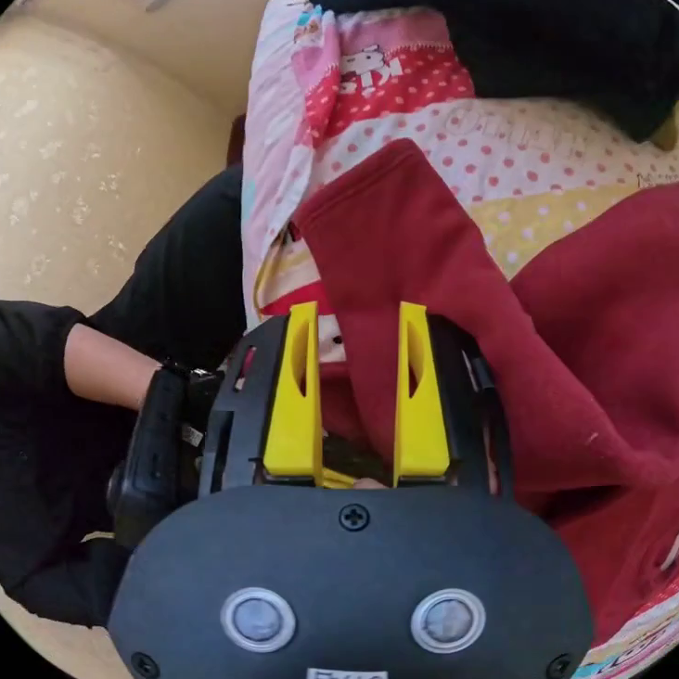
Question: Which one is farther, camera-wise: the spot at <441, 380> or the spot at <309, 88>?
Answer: spot at <309, 88>

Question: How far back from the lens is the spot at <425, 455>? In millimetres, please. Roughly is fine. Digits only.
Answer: 63

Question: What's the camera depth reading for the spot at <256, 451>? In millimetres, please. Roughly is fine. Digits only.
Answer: 66

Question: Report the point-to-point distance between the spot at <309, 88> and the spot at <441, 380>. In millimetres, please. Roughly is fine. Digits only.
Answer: 328

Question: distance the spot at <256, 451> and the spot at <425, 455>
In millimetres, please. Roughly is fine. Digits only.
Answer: 45

